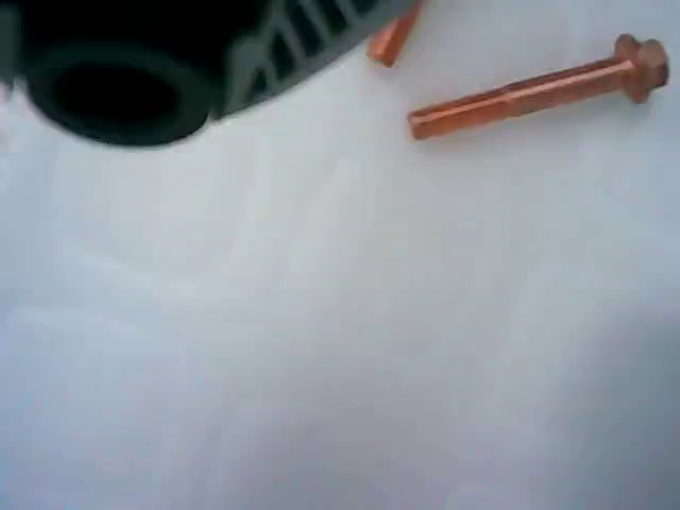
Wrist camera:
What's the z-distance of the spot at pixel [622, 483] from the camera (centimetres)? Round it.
Maybe 29 centimetres.
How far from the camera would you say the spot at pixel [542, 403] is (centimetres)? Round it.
30 centimetres.
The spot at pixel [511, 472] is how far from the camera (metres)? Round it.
The spot at pixel [511, 472] sits about 0.29 metres away.
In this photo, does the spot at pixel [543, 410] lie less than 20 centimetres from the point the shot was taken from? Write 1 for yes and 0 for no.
0
